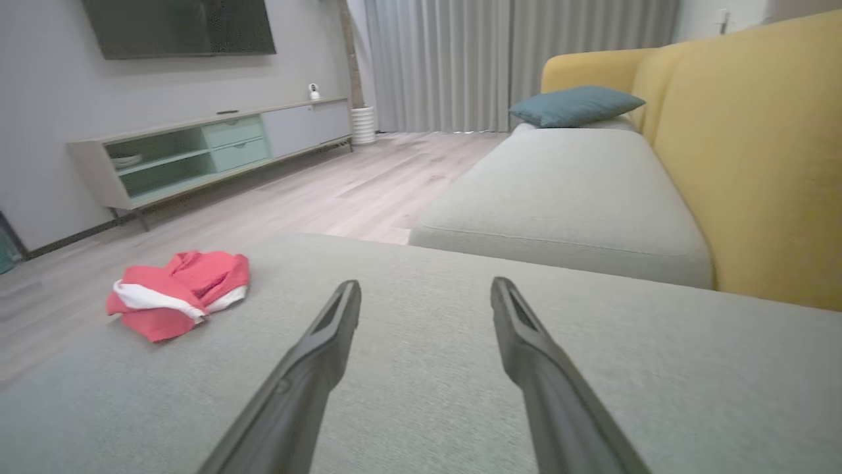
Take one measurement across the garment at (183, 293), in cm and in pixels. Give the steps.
Real size ≈ 19.0 cm
Edge pixels: (108, 314), (248, 275)
Size in pixels = √((248 - 108)² + (314 - 275)²) = 145 px
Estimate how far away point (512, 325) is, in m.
0.09
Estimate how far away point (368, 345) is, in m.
0.32
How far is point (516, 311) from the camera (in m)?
0.09
